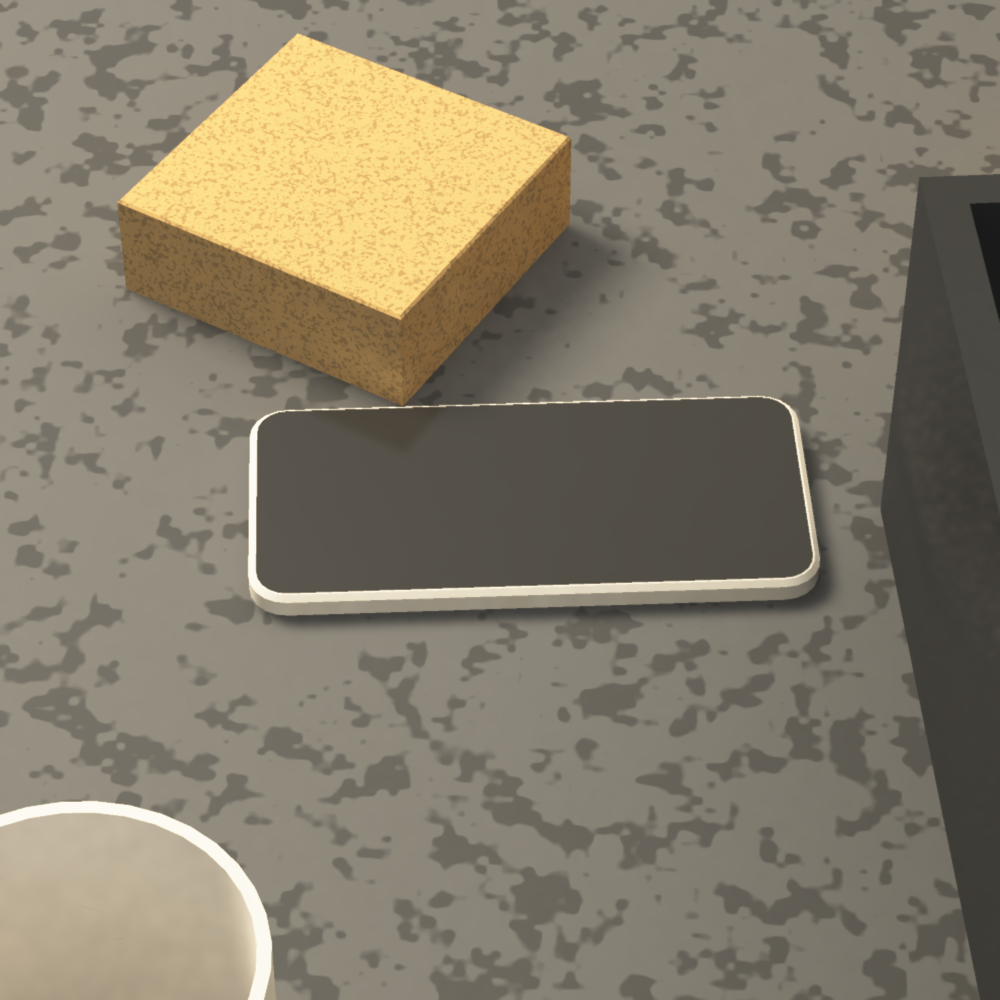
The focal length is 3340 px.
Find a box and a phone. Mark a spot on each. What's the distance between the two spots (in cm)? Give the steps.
Box: pixel (347, 216), depth ≈ 96.9 cm
Phone: pixel (529, 506), depth ≈ 92.3 cm
Difference in the image plane ≈ 9.9 cm
Depth difference = 96.9 - 92.3 = 4.6 cm
Distance = √(difference in the image plane² + depth difference²) = √(9.9² + 4.6²) = 10.9 cm
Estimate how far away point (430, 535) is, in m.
0.92
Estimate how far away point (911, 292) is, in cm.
86.8
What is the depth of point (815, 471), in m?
0.94
